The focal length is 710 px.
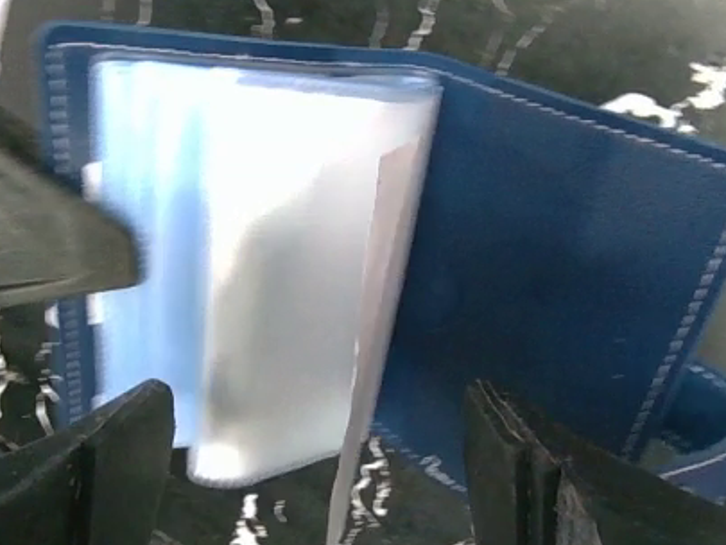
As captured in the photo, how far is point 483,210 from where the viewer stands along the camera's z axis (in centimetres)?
15.6

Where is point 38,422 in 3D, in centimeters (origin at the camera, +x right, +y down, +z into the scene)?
(-13.3, 6.1, 28.2)

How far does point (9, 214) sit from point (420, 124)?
0.278 feet

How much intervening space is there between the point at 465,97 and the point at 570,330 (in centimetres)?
5.4

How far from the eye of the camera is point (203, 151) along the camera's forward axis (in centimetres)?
14.1

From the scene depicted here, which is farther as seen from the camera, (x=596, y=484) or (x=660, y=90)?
(x=660, y=90)

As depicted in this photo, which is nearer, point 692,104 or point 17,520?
point 17,520

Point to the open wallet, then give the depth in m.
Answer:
[596, 262], 0.142 m

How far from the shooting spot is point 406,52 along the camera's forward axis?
0.161 m

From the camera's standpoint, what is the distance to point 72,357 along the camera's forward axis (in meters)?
0.161

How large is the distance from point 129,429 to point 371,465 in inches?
4.97

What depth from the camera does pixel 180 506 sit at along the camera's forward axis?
26.8cm

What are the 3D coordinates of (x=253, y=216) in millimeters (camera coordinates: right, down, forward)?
(-23, -12, 147)

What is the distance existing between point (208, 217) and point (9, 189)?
0.038 m

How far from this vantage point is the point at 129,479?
0.112 meters

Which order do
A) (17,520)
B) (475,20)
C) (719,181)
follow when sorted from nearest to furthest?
(17,520) < (719,181) < (475,20)

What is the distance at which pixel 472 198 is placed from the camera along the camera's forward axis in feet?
0.515

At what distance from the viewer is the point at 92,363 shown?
0.161 m
